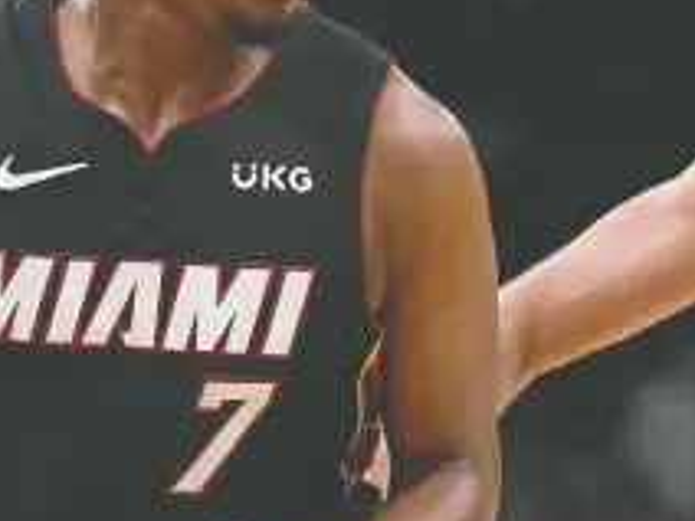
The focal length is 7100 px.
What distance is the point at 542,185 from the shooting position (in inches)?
1231

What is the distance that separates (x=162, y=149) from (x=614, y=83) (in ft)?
72.8

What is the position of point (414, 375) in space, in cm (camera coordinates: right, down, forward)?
(9, 16, 966)

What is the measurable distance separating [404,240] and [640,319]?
5.88 feet

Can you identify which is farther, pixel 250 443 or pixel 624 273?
pixel 624 273

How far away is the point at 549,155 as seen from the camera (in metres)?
31.4

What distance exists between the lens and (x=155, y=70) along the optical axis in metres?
9.77

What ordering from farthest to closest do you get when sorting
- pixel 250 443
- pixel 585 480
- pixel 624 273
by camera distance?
1. pixel 585 480
2. pixel 624 273
3. pixel 250 443

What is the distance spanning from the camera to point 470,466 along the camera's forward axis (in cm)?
970

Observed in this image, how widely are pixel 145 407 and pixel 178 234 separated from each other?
0.83 ft

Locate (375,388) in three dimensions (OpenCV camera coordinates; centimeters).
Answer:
(4, 18, 987)

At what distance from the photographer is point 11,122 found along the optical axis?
9603 millimetres

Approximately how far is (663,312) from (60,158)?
2020 mm

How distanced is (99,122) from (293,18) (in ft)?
1.14

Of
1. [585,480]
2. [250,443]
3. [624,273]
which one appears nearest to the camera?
[250,443]

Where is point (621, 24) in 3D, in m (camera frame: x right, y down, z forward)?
(1.23, -1.06, 31.97)

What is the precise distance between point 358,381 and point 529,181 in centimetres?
2153

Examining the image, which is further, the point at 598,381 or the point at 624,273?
the point at 598,381

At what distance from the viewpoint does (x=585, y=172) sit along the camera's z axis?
103 feet

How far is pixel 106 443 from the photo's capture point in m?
9.43

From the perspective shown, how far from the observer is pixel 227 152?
9606 millimetres

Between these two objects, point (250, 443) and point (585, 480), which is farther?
point (585, 480)

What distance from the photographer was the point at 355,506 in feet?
32.5
